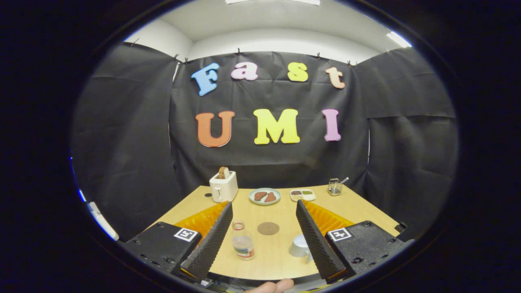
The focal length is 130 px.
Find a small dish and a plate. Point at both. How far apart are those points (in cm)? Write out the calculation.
Small dish: pixel (302, 195), depth ≈ 76.0 cm
Plate: pixel (265, 196), depth ≈ 78.2 cm
Difference in the image plane ≈ 23.1 cm
Depth difference = 78.2 - 76.0 = 2.2 cm
Total distance = √(difference in the image plane² + depth difference²) = √(23.1² + 2.2²) = 23.2 cm
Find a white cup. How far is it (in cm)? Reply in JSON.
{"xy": [299, 245], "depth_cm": 29.5}
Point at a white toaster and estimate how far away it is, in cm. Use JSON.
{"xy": [223, 186], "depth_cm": 69.3}
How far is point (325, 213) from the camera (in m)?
0.103
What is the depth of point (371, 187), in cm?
89.8
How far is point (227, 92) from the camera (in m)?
0.941
